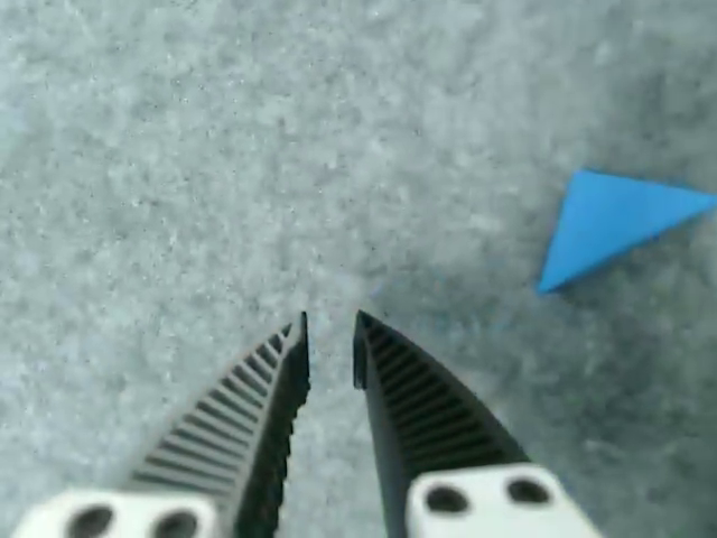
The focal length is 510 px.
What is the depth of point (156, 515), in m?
0.069
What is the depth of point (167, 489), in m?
0.077
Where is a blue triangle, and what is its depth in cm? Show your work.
Pixel: (611, 219)
Endpoints: (589, 170), (629, 247)
Apparent span = √((629 − 589)² + (247 − 170)²) = 87 px
Physical span ≈ 2.1 cm
Distance from the camera = focal length × physical span ÷ apparent span = 510 × 2.1 ÷ 87 = 12.3 cm
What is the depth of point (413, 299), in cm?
13.7
